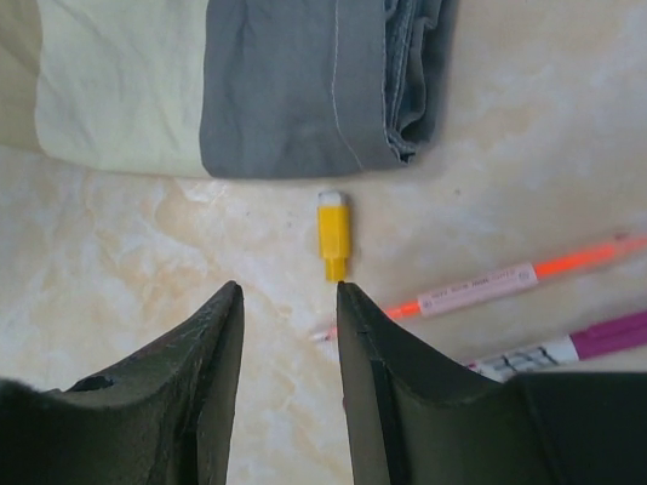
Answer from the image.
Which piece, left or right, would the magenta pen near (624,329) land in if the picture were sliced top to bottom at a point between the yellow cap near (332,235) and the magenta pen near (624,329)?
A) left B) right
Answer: B)
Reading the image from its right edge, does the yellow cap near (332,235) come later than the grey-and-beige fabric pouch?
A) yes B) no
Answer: B)
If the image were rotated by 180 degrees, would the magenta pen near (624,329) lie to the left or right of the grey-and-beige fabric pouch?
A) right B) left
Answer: B)
